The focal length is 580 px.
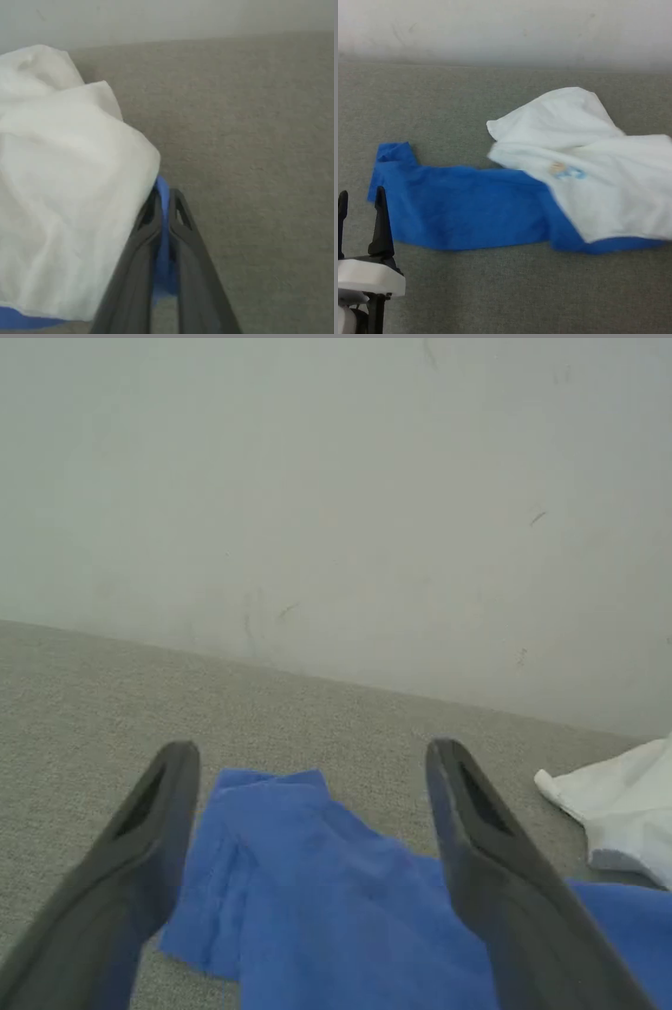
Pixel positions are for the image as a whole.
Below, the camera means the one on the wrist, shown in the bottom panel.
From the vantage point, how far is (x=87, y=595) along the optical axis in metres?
0.591

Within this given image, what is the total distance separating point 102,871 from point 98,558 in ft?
1.807

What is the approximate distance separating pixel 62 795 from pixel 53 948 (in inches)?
9.18

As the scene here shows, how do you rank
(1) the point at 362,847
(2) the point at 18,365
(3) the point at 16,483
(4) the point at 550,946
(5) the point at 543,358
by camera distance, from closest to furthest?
(4) the point at 550,946
(1) the point at 362,847
(5) the point at 543,358
(2) the point at 18,365
(3) the point at 16,483

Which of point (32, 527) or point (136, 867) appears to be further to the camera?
point (32, 527)

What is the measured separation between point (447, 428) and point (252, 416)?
0.162 meters

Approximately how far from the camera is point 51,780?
0.923 ft

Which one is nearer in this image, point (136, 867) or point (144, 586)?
point (136, 867)

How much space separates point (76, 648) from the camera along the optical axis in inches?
16.65

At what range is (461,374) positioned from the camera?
449mm

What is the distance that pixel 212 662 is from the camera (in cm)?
43.4

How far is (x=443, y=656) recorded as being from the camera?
57.3cm

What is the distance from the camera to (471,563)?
52.3 centimetres

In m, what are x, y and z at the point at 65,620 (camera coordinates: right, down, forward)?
(-0.286, -0.055, 0.608)

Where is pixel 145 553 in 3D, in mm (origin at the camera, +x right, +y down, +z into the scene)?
(-185, -115, 559)

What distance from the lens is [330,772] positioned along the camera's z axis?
1.046 ft

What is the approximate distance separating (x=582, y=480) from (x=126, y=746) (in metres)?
0.406

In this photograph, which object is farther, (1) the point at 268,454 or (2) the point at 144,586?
(2) the point at 144,586

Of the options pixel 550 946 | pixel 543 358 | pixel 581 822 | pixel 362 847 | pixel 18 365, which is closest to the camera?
pixel 550 946

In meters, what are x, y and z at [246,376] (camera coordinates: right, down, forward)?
(-0.074, -0.240, 0.468)

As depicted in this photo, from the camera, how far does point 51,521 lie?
1.813 ft

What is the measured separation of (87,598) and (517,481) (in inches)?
16.86

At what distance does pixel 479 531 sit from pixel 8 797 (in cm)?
40.8
